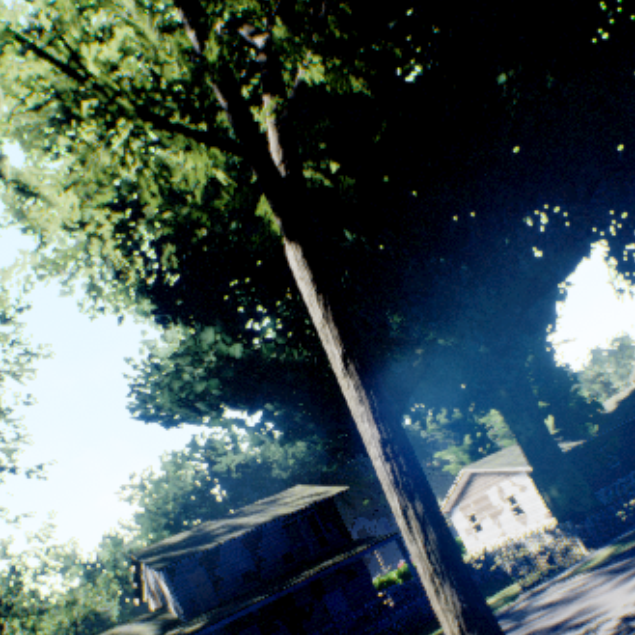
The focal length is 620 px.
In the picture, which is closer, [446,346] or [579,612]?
[579,612]

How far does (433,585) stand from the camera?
786 cm

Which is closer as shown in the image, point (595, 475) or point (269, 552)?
point (269, 552)

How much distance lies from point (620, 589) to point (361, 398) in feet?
42.5

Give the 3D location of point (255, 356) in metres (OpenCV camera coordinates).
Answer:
(-2.62, 1.78, 26.79)

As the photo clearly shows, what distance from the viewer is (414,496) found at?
8.26 m

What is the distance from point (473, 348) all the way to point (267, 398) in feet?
27.1

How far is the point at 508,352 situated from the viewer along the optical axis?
29849mm

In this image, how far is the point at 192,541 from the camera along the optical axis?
107 ft

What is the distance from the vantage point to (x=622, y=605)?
49.0 ft

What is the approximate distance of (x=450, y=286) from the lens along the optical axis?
1009 inches

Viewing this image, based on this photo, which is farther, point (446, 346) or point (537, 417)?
point (537, 417)

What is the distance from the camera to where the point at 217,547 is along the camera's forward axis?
30185mm

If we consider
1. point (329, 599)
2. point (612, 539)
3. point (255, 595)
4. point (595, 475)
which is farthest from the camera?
point (595, 475)

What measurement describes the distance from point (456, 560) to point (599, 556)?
18.2 m

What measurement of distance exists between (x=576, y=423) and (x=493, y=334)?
22.9 m

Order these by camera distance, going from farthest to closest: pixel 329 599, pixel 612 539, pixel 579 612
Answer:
1. pixel 329 599
2. pixel 612 539
3. pixel 579 612

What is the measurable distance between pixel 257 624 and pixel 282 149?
26.3 metres

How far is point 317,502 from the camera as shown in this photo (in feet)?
108

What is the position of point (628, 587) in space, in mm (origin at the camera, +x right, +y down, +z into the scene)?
(8929, 7699, 16309)

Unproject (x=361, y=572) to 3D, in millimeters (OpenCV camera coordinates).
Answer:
(2518, 14398, 32932)

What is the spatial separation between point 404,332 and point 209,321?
26.9 feet

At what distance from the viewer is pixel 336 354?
930cm
